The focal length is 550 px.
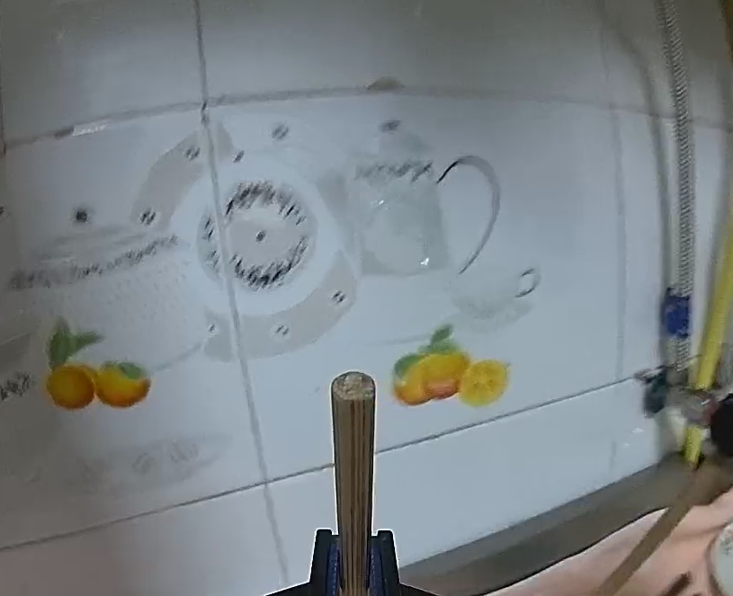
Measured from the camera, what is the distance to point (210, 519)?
13.60 inches

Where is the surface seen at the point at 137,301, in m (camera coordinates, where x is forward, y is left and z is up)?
(0.312, 0.136, 0.002)

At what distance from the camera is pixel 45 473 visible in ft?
0.98

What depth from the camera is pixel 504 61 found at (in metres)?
0.38

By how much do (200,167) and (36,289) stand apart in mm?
121

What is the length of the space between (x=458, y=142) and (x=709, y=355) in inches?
13.89

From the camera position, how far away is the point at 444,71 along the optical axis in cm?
36.6

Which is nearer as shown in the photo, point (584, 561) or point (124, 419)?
point (124, 419)

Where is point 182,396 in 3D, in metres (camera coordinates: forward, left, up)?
(0.329, 0.115, -0.059)

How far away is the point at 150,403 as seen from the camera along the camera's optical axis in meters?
0.32

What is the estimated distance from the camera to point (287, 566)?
373mm

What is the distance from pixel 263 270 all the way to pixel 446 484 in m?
0.22

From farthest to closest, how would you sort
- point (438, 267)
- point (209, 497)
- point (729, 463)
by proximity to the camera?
point (438, 267) → point (209, 497) → point (729, 463)

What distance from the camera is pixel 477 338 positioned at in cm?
40.5

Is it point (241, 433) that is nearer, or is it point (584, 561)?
point (241, 433)

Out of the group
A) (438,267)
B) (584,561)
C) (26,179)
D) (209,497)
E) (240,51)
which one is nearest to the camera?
(26,179)

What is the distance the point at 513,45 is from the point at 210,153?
0.784 ft

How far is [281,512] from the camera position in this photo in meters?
0.36

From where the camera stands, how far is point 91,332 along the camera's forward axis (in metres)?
0.30

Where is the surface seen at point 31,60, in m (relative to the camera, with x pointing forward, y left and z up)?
(0.266, 0.193, 0.152)

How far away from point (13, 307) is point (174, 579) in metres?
0.22

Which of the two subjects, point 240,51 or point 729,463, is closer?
point 729,463

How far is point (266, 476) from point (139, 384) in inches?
4.25
